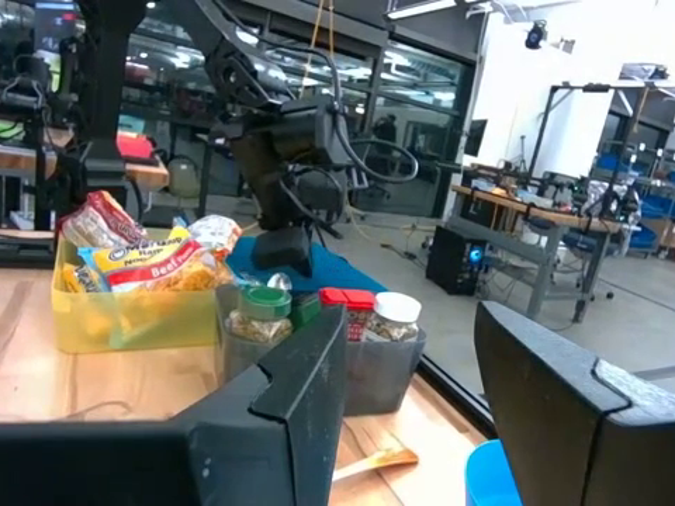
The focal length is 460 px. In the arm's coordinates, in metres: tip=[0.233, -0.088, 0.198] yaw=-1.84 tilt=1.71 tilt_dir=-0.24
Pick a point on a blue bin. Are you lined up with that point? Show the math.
Blue bin: pixel (487, 472)
Spot straight below the gripper: below the picture
Error right in the picture ≈ 0.104 m
Error up in the picture ≈ 0.199 m
Picture right, in the arm's axes = (cos(yaw), sin(yaw)) = (cos(-1.84), sin(-1.84)) = (-0.266, -0.964)
Picture up, in the arm's axes = (-sin(yaw), cos(yaw)) = (0.964, -0.266)
Move = error right × picture right + error up × picture up = 0.104 × (-0.266, -0.964) + 0.199 × (0.964, -0.266) = (0.164, -0.153) m
Target = tip + move = (0.233, -0.088) + (0.164, -0.153) = (0.397, -0.241) m
Distance to move = √(0.164² + (-0.153)²) = 0.224 m
Lined up (within 0.02 m)? 0.224 ≥ 0.02, so no
